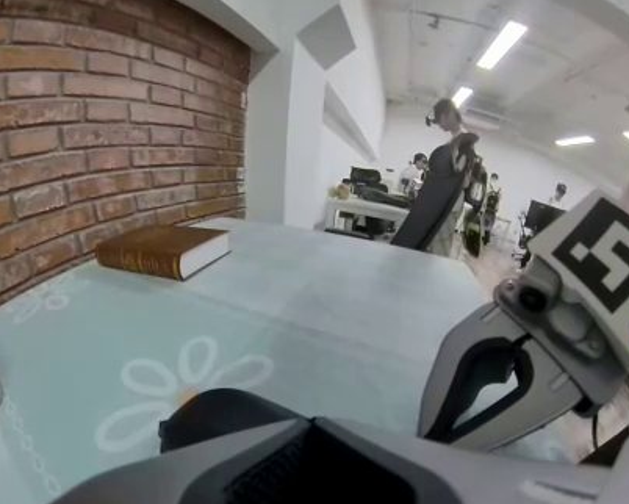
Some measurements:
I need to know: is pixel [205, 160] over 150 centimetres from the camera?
No
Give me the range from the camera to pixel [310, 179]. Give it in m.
1.184 metres
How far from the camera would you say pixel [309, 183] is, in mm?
1185 millimetres
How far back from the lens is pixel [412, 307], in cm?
34.7 centimetres
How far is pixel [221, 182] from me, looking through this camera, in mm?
876 millimetres
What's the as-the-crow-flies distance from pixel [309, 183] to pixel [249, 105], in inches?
17.6 inches
